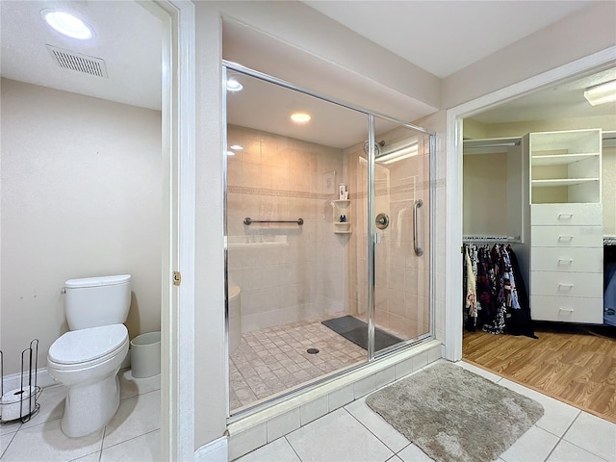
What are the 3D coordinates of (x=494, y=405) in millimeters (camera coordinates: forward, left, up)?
(1558, -1137, -1067)

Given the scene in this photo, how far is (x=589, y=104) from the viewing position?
2.56 metres

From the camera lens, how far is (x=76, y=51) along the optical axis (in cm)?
149

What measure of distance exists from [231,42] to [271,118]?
3.18 ft

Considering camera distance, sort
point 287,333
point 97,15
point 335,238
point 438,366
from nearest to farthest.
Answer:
point 97,15 → point 438,366 → point 287,333 → point 335,238

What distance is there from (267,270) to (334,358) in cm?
110

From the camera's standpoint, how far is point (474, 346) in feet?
7.82

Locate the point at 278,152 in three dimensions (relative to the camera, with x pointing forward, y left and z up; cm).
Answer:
(272, 31, 84)

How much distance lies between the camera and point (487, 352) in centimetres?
225

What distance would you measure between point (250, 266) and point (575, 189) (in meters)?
3.63

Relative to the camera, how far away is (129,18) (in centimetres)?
129

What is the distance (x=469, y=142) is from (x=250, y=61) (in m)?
2.49

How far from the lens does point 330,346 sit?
7.41ft

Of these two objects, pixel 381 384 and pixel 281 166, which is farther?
pixel 281 166

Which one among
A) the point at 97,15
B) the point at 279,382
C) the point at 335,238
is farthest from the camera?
the point at 335,238

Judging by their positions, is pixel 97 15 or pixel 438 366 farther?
pixel 438 366

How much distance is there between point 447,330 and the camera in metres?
2.12

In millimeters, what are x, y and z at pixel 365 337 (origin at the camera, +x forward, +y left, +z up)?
(2352, -528, -981)

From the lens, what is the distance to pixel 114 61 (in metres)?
1.56

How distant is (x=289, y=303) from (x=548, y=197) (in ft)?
10.7

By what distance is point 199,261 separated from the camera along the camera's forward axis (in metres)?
1.14

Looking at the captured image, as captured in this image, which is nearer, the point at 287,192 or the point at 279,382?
the point at 279,382

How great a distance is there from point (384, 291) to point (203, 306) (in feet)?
5.89
